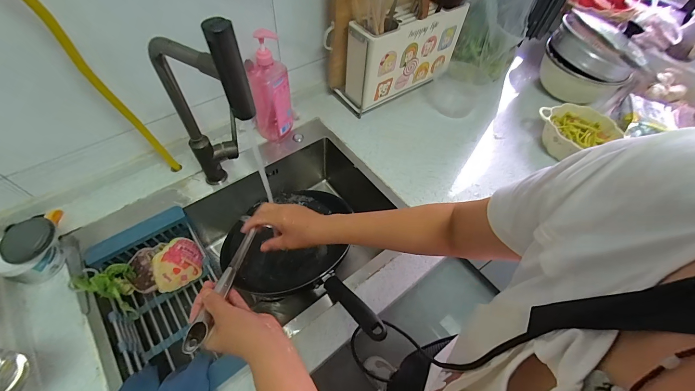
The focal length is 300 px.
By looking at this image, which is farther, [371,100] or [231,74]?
[371,100]

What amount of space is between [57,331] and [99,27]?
1.753ft

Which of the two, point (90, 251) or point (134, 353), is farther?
point (90, 251)

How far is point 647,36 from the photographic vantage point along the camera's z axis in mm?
962

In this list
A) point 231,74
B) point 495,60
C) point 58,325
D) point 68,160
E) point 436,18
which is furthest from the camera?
point 495,60

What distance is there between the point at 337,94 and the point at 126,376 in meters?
0.81

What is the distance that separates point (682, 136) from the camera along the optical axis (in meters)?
0.19

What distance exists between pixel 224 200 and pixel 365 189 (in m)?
0.38

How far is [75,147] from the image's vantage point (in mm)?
601

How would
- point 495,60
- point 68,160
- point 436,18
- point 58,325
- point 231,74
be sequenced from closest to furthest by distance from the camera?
1. point 231,74
2. point 58,325
3. point 68,160
4. point 436,18
5. point 495,60

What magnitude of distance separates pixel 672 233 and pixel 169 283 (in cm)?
73.4

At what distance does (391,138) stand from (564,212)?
0.63m

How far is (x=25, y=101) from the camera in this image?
0.52 metres

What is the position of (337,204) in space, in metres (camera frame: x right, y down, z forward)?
(-0.030, 0.025, 0.844)

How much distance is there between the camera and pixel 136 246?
0.64 meters

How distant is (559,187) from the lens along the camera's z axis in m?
0.24

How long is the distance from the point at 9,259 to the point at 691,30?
177.2 cm

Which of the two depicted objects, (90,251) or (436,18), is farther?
(436,18)

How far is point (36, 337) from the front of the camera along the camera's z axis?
50.9 cm

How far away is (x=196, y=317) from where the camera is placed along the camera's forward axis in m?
0.38

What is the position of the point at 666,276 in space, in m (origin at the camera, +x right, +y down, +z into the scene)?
(0.180, 0.046, 0.166)

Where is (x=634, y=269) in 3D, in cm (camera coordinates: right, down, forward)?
(17.8, 4.6, 18.3)

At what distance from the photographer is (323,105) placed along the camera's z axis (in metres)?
0.89
